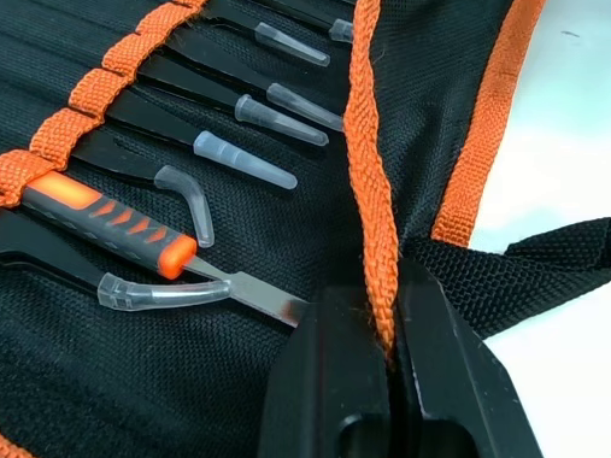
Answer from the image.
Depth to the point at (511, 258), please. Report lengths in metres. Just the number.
0.099
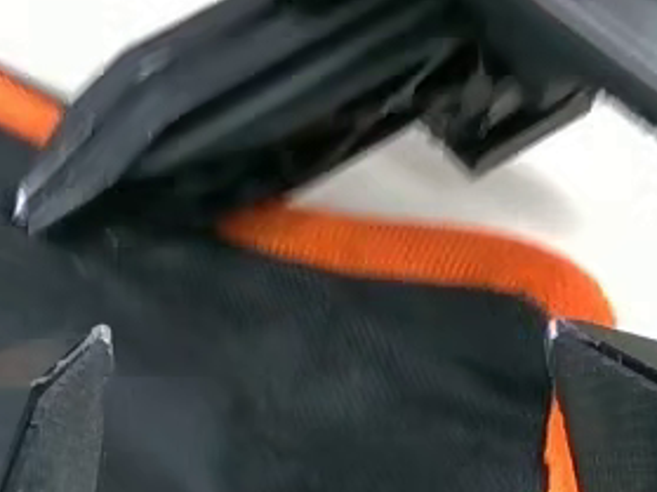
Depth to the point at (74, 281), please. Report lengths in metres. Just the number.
0.155
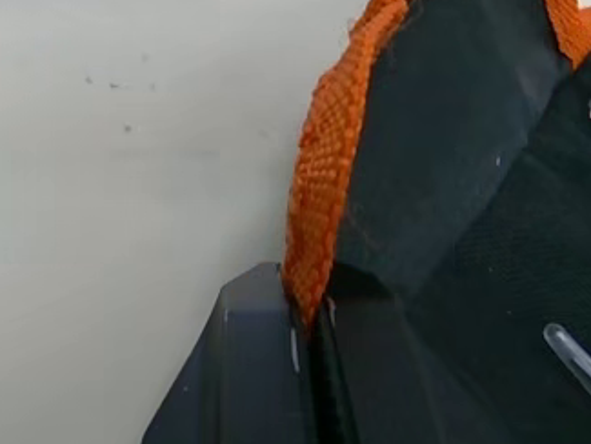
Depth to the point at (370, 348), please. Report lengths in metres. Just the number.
0.070
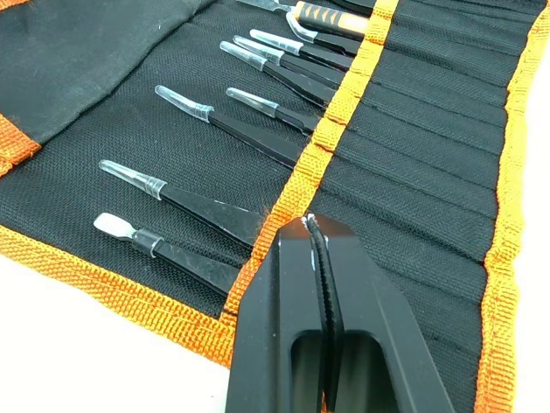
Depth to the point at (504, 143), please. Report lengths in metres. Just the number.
0.129
